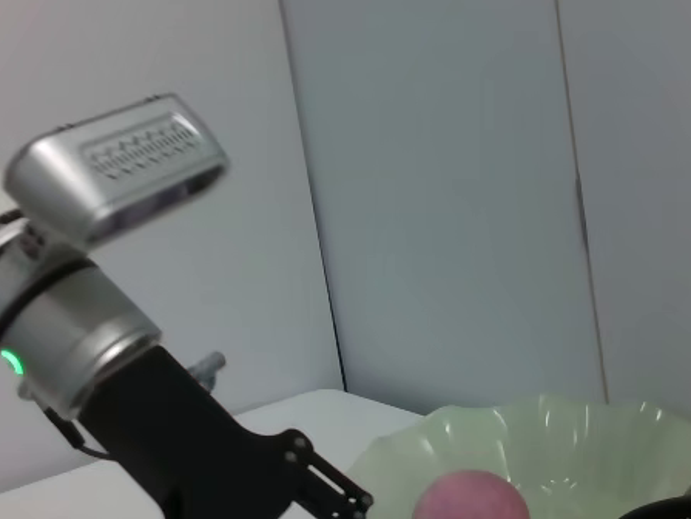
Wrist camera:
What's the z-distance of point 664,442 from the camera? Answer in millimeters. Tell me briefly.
The distance from the camera to point 664,442 is 570 mm.
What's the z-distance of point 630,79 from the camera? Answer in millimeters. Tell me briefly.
The distance from the camera to point 630,79 is 571 mm.
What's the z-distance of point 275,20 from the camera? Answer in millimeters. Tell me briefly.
The distance from the camera to point 275,20 is 915 mm.
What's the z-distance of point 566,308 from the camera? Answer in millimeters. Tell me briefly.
The distance from the camera to point 566,308 is 670 mm.
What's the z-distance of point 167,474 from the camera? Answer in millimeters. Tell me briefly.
The distance from the camera to point 167,474 is 381 mm.
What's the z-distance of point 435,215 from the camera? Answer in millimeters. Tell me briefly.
The distance from the camera to point 435,215 is 782 mm.
